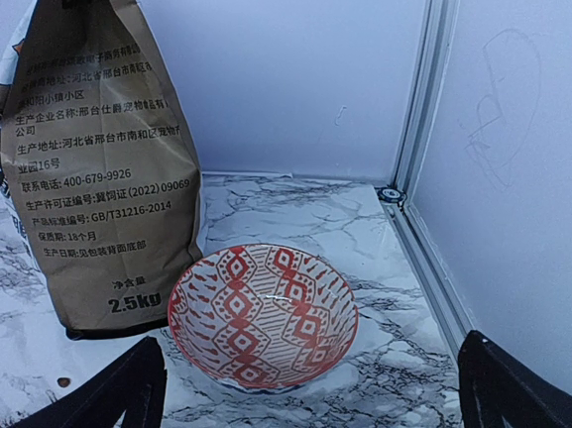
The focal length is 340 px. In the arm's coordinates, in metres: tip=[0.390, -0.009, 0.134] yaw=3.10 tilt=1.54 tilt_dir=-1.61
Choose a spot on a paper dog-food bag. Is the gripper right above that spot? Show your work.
Paper dog-food bag: pixel (102, 190)
Spot straight below the gripper: below the picture
Error right in the picture ≈ -0.118 m
Error up in the picture ≈ 0.091 m
Picture right, in the arm's axes = (cos(yaw), sin(yaw)) = (cos(3.10), sin(3.10)) = (-0.999, 0.042)
Picture up, in the arm's axes = (-sin(yaw), cos(yaw)) = (-0.042, -0.999)
Move = error right × picture right + error up × picture up = -0.118 × (-0.999, 0.042) + 0.091 × (-0.042, -0.999) = (0.114, -0.096) m
Goal = tip + move = (0.390, -0.009) + (0.114, -0.096) = (0.504, -0.105) m
Distance to move = √(0.114² + (-0.096)²) = 0.149 m
Lined up (within 0.02 m)? 0.149 ≥ 0.02, so no
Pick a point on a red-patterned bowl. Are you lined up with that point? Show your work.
Red-patterned bowl: pixel (263, 314)
Spot straight below the gripper: below the picture
Error right in the picture ≈ -0.025 m
Error up in the picture ≈ 0.116 m
Picture right, in the arm's axes = (cos(yaw), sin(yaw)) = (cos(3.10), sin(3.10)) = (-0.999, 0.042)
Picture up, in the arm's axes = (-sin(yaw), cos(yaw)) = (-0.042, -0.999)
Move = error right × picture right + error up × picture up = -0.025 × (-0.999, 0.042) + 0.116 × (-0.042, -0.999) = (0.020, -0.117) m
Goal = tip + move = (0.390, -0.009) + (0.020, -0.117) = (0.410, -0.126) m
Distance to move = √(0.020² + (-0.117)²) = 0.119 m
Lined up (within 0.02 m)? 0.119 ≥ 0.02, so no
